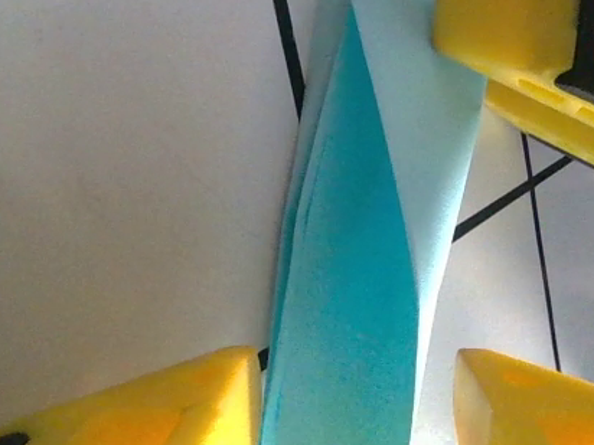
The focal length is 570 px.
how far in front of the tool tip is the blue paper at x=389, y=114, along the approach approx. 5.0 centimetres
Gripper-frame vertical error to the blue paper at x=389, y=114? 2.7 centimetres up
